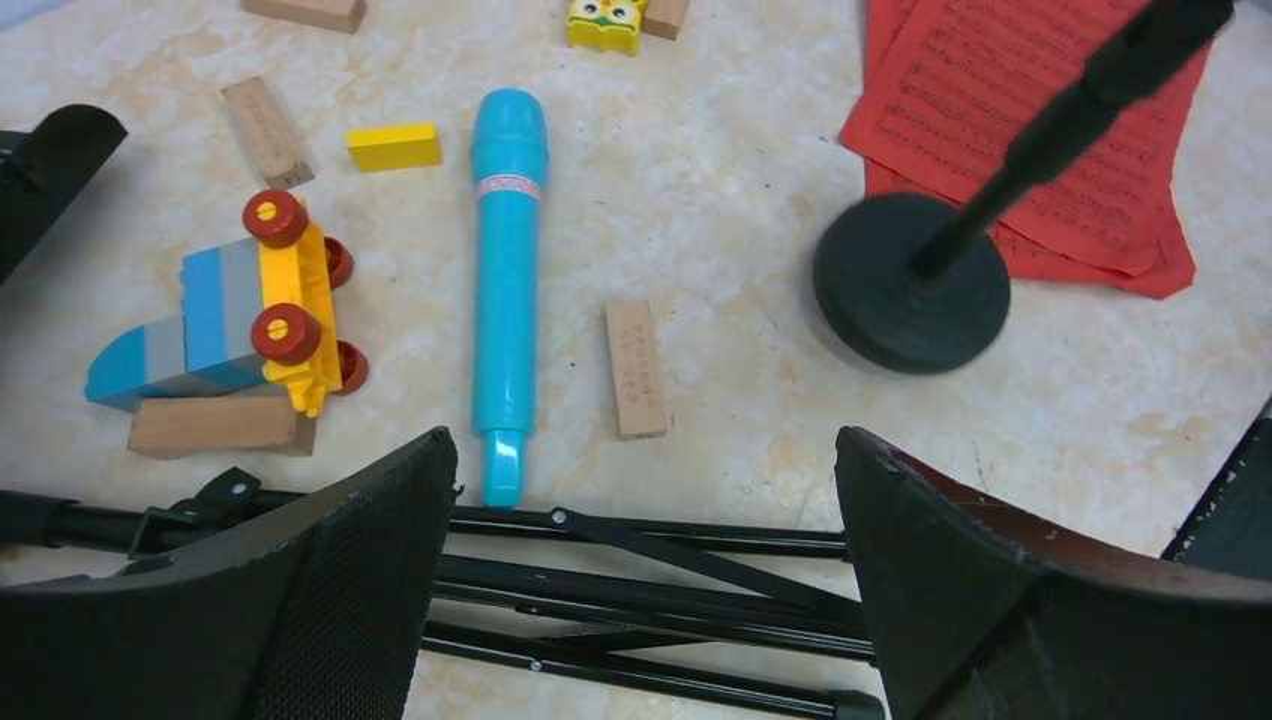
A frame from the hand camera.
The wooden block at (x=629, y=321) stays put; if you carried the colourful toy vehicle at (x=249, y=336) there, would you move it right or left across the image?
=> right
Is the width of the wooden block at (x=629, y=321) shorter than 0.013 metres? (yes/no)
=> no
